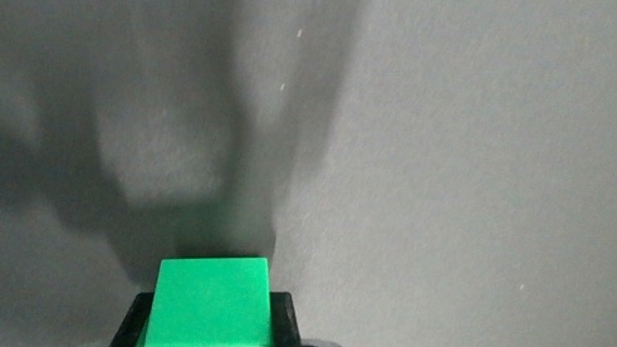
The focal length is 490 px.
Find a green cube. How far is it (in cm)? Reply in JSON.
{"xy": [209, 337], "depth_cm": 13.2}
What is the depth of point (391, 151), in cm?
15.1
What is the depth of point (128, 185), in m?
0.150
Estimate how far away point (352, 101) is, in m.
0.142
